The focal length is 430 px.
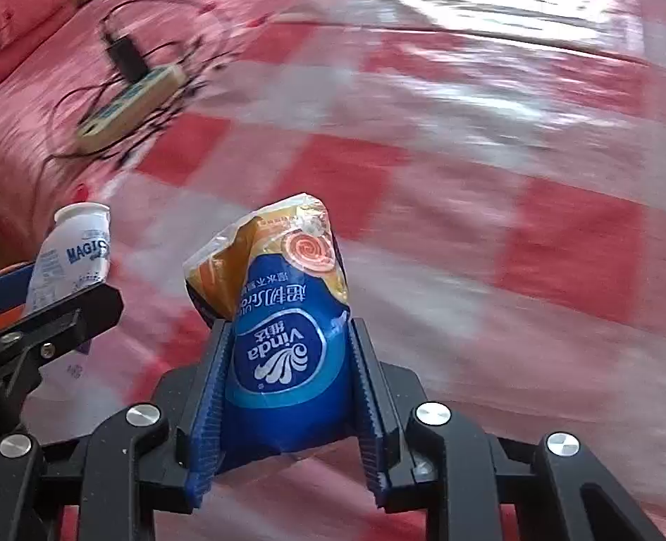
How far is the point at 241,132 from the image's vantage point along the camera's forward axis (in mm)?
242

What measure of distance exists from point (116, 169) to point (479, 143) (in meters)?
0.402

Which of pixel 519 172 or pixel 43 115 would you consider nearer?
pixel 519 172

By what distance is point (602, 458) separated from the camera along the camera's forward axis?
0.110 meters

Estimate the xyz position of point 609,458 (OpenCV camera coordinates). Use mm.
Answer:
(89, 62, 109)

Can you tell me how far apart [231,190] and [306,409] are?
148mm

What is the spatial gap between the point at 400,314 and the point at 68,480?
4.82 inches

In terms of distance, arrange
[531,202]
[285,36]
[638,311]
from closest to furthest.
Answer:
[638,311], [531,202], [285,36]

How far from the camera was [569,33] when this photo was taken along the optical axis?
0.694 feet

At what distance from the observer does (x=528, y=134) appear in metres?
0.183

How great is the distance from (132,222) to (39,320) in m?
0.115

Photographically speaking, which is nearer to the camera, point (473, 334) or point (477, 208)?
point (473, 334)

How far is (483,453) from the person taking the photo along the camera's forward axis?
2.77 inches

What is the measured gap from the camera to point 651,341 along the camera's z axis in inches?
4.81

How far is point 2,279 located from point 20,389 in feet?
0.330

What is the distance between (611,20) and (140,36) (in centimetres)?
85.8

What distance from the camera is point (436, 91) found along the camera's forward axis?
215 millimetres

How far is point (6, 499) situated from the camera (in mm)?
49

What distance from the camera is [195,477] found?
7.0 cm

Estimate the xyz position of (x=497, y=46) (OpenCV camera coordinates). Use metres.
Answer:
(0.101, -0.129, 0.221)

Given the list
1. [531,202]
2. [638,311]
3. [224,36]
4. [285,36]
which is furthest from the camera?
[224,36]

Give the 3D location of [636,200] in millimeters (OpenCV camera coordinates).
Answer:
(129, -25, 149)

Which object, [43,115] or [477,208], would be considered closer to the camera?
[477,208]
